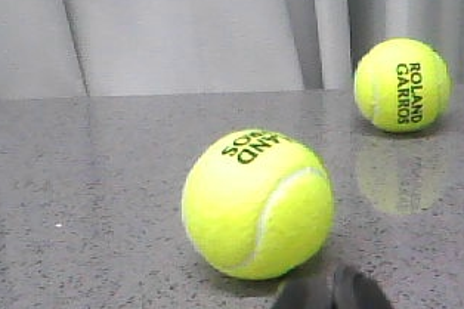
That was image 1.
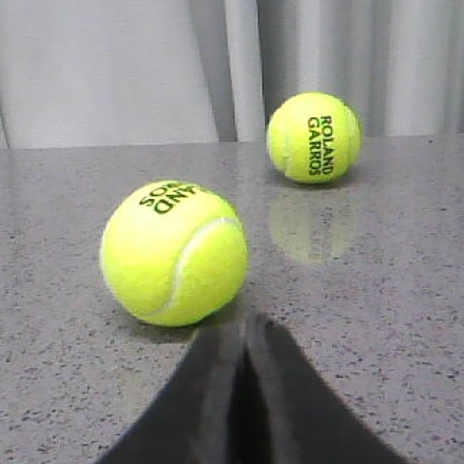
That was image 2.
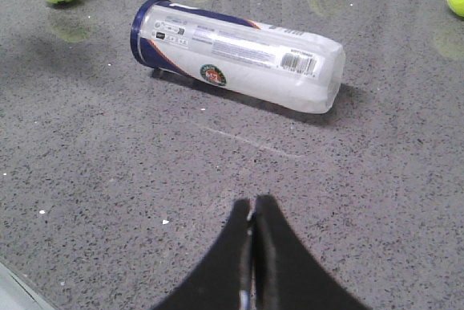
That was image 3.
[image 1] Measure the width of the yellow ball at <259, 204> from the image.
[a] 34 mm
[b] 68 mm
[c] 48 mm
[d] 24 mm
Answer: b
